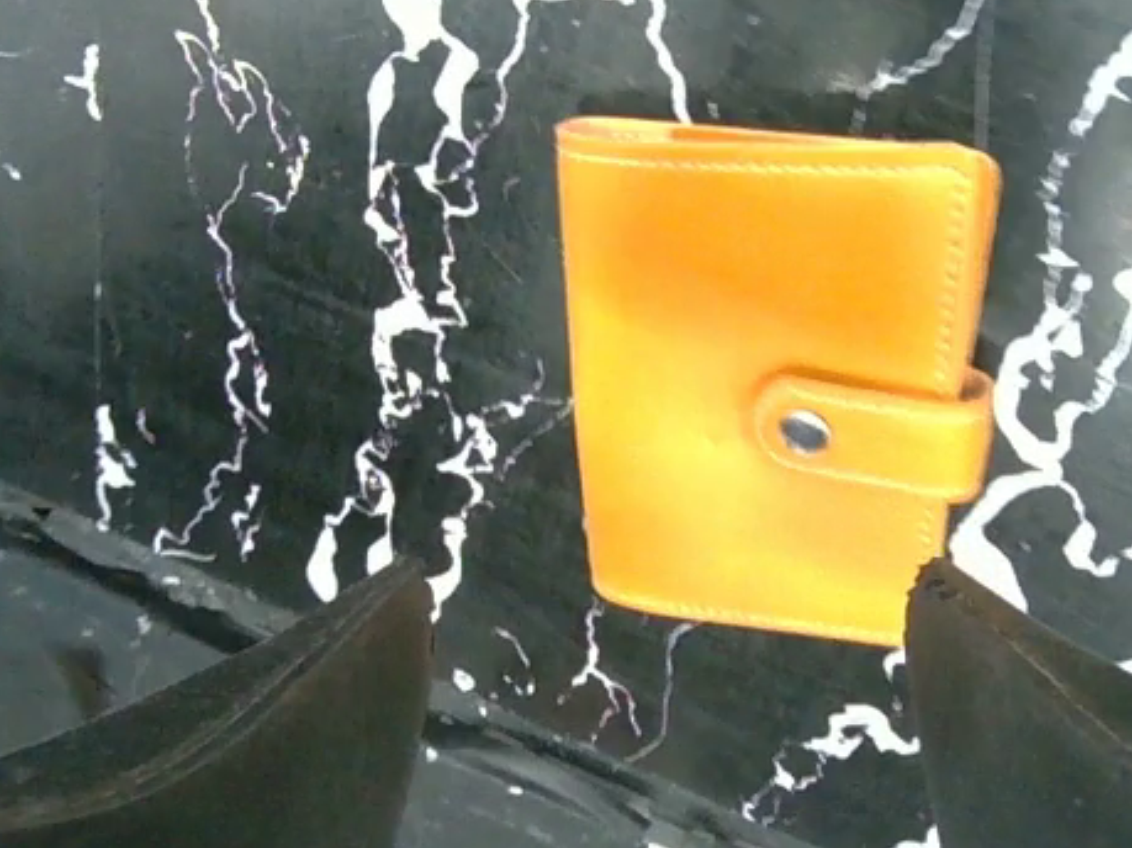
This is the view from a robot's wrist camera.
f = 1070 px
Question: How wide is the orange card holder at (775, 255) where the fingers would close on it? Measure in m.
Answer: 0.079 metres.

